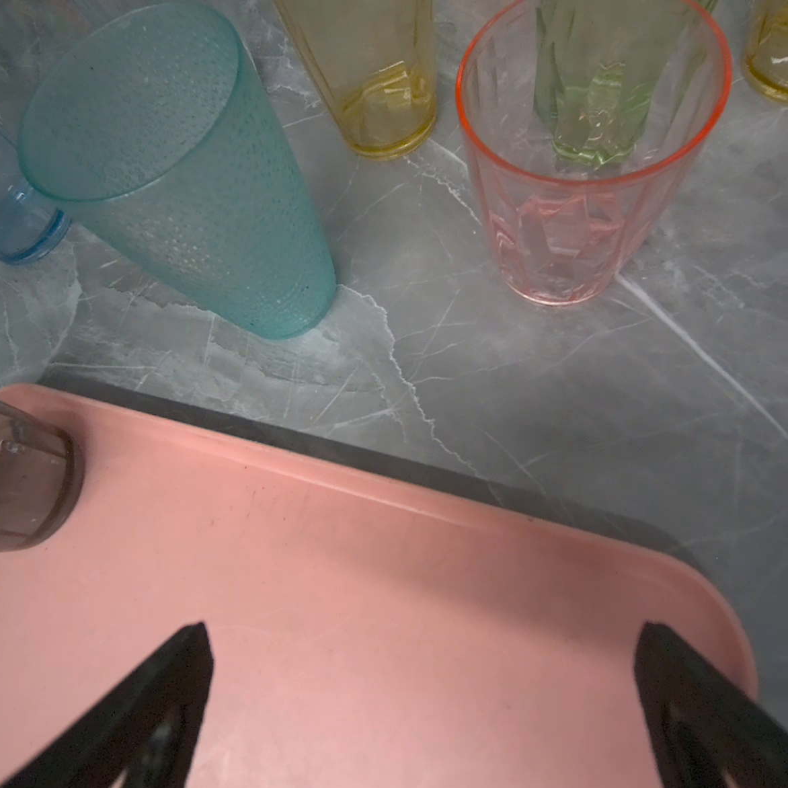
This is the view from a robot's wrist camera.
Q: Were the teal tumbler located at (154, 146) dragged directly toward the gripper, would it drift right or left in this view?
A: right
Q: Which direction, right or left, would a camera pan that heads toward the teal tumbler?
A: left
